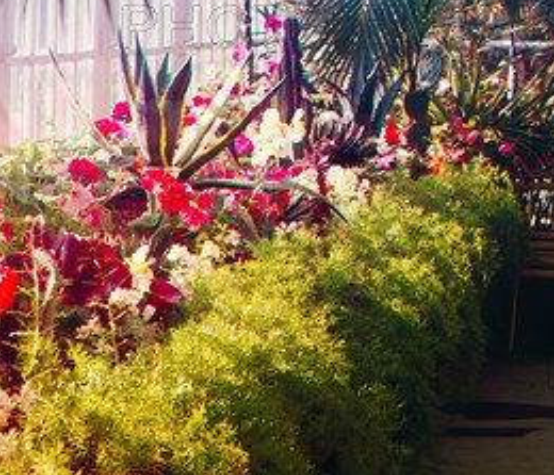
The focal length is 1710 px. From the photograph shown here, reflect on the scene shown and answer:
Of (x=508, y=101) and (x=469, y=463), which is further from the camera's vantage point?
(x=508, y=101)

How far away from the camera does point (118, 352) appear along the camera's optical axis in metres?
3.52

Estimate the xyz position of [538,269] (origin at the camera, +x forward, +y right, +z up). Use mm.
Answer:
(7919, 1216, -149)

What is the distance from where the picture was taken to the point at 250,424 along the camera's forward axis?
114 inches

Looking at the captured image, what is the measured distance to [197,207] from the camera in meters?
4.45

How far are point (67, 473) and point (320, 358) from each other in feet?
4.21

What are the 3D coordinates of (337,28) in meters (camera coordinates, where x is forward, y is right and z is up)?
(7.49, 0.27, 0.92)

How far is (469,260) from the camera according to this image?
229 inches

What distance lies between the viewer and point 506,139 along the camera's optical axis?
837cm

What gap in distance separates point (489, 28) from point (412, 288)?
463 cm

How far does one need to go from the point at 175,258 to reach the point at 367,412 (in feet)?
3.25

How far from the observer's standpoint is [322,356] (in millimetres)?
3496

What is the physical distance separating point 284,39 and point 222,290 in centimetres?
292

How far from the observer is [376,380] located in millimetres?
3876

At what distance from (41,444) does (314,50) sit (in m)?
5.27

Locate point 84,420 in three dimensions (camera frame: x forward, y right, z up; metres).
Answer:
(2.54, -0.29, -0.27)

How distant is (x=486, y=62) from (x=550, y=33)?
823mm

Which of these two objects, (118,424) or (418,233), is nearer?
(118,424)

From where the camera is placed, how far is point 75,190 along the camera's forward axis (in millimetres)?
4760

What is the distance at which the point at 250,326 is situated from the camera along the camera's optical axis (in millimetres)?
3468

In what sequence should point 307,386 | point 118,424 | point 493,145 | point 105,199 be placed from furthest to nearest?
point 493,145, point 105,199, point 307,386, point 118,424

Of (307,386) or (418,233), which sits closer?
(307,386)

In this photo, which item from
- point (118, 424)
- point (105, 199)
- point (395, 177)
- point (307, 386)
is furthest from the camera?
point (395, 177)
